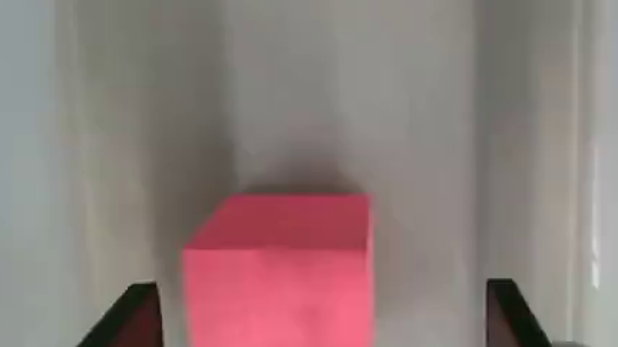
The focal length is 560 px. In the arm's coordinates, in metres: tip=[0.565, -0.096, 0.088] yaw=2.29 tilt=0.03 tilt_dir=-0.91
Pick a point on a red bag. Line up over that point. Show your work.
Red bag: pixel (281, 301)
Where the gripper would land: (332, 264)
Gap right in the image ≈ -0.016 m
Gap up in the image ≈ -0.012 m
Image right, in the arm's axes = (cos(yaw), sin(yaw)) = (cos(2.29), sin(2.29)) = (-0.659, 0.752)
Image up, in the arm's axes = (-sin(yaw), cos(yaw)) = (-0.752, -0.659)
Move = gap right × image right + gap up × image up = -0.016 × (-0.659, 0.752) + (-0.012) × (-0.752, -0.659) = (0.020, -0.004) m
Goal = tip + move = (0.565, -0.096) + (0.020, -0.004) = (0.585, -0.100) m
Distance to move = √(0.020² + (-0.004)²) = 0.02040 m
Lined up to begin with (within 0.02 m)? 0.02040 ≥ 0.02, so no
